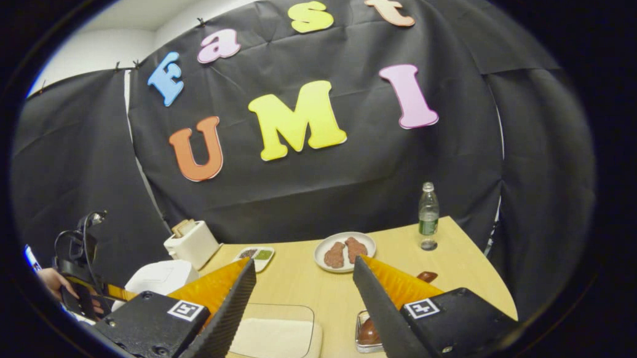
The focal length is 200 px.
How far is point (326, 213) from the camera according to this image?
2.600ft

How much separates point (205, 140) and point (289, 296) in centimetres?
80.6

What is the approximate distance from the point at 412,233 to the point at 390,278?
56.9 cm

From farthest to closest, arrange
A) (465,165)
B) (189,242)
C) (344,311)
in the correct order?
(465,165) > (189,242) > (344,311)

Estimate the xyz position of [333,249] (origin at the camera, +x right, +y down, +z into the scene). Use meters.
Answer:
(0.054, 0.262, 0.619)

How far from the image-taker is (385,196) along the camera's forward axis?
2.465 feet

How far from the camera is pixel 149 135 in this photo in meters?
0.733

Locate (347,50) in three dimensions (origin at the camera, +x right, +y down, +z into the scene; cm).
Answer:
(13.7, -62.1, 66.7)

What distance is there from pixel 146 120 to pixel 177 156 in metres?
0.324

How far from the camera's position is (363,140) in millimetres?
729

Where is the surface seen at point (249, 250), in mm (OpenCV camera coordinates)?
(-267, 325, 705)

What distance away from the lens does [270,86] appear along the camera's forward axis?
735 millimetres

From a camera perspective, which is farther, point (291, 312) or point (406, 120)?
point (406, 120)

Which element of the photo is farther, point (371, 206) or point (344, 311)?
point (371, 206)

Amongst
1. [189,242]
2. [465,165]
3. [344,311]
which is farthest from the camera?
[465,165]

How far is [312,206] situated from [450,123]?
70.9cm

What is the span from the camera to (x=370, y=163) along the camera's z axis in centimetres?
73.5

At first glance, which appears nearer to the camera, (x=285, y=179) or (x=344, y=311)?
(x=344, y=311)

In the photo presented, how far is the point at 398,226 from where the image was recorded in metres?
0.768

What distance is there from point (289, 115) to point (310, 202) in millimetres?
412

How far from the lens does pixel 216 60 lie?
699mm

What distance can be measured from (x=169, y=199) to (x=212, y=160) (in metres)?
0.363

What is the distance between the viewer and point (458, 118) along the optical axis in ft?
2.118
